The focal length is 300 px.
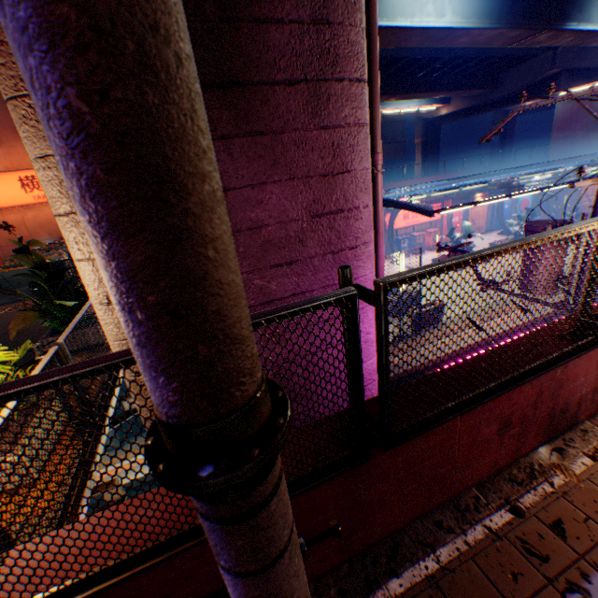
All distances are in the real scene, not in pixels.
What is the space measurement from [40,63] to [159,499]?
2.35 meters

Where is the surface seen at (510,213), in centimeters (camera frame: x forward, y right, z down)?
(3475, 2460, -994)

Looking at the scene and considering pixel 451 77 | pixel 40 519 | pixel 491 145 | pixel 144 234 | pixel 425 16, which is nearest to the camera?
pixel 144 234

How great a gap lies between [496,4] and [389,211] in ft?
48.1

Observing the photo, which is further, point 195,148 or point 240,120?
point 240,120

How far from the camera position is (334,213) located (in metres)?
3.18

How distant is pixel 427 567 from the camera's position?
2.25 m

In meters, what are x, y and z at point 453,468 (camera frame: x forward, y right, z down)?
(2.48, 1.28, 1.41)

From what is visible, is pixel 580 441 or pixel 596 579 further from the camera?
pixel 580 441

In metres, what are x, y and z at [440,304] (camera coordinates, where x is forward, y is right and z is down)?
(16.91, 8.00, 0.29)

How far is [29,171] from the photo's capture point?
48.8 feet

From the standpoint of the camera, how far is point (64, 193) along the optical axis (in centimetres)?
233

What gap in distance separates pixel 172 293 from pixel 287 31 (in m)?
3.07

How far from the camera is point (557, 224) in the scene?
6273mm

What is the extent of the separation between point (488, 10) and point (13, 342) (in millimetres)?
21436

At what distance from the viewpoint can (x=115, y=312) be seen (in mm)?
2721

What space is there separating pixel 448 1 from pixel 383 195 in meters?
9.15

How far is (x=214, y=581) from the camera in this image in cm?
184

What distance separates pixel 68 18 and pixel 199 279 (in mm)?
295

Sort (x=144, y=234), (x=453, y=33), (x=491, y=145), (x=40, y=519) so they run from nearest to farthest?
(x=144, y=234), (x=40, y=519), (x=453, y=33), (x=491, y=145)

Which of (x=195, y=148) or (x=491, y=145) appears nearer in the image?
(x=195, y=148)

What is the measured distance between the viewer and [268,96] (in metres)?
2.61

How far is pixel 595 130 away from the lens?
30.0m
